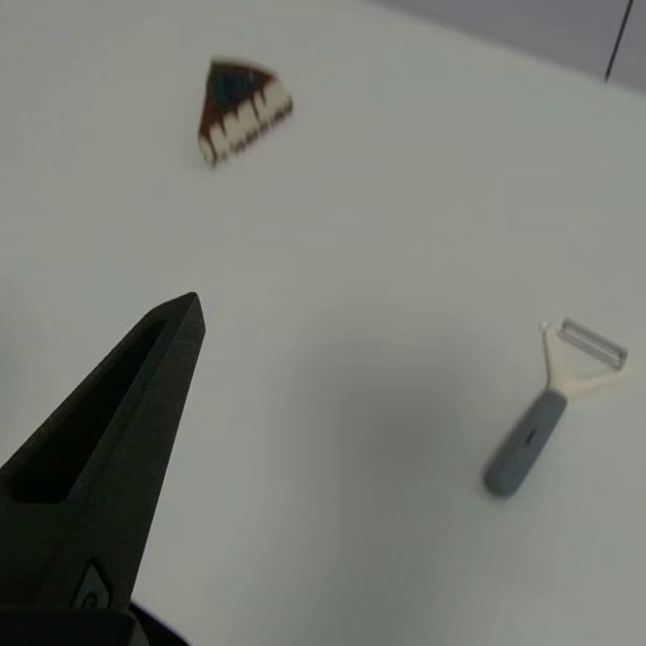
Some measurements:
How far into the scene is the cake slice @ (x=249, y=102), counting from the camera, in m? Its depth is about 0.563 meters.
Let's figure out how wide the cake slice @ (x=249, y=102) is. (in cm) roughly 8.3 centimeters
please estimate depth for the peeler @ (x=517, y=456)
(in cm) I'd say 43.2 centimeters.
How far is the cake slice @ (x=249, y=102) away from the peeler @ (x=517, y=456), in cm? That's roughly 38.7 centimeters.
